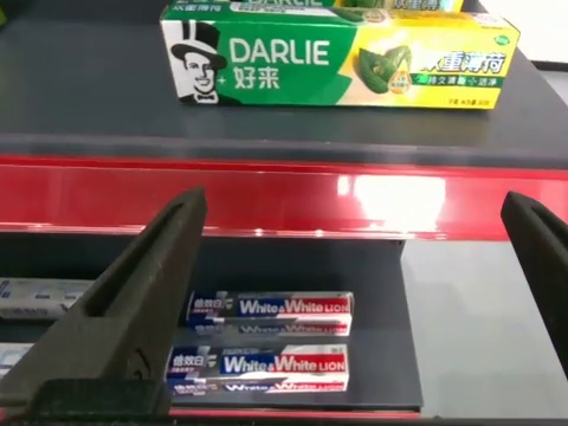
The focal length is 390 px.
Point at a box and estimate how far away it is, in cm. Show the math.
Pixel: (256, 53)
Edge pixels: (167, 51), (509, 66)
Apparent span = √((509 - 167)² + (66 - 51)²) = 342 px
True span ≈ 19.3 cm
Distance = focal length × true span / apparent span = 390 × 19.3 / 342 = 22.0 cm
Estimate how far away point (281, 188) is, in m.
0.207
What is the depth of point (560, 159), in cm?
21.4
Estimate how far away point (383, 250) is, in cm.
66.3
